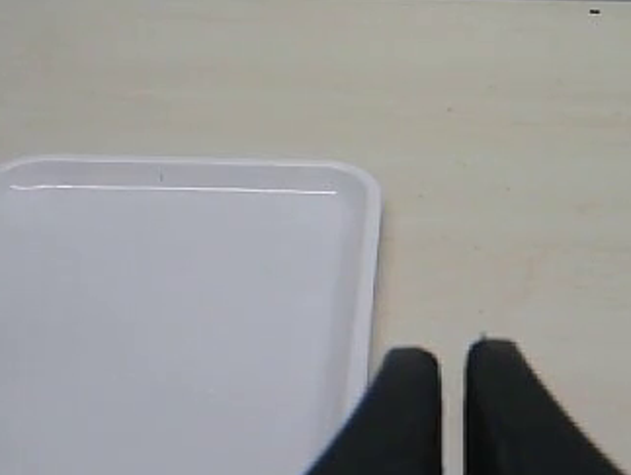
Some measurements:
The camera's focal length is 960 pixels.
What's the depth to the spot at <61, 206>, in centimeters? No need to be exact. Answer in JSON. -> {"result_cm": 50}
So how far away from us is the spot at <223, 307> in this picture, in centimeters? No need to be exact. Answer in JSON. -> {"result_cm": 43}
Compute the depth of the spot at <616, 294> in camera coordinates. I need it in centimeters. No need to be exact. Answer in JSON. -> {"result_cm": 42}
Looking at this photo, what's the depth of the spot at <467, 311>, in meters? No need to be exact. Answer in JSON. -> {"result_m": 0.42}
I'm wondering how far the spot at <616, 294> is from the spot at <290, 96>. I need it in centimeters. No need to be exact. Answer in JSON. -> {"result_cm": 25}
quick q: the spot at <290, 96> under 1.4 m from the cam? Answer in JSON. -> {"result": true}
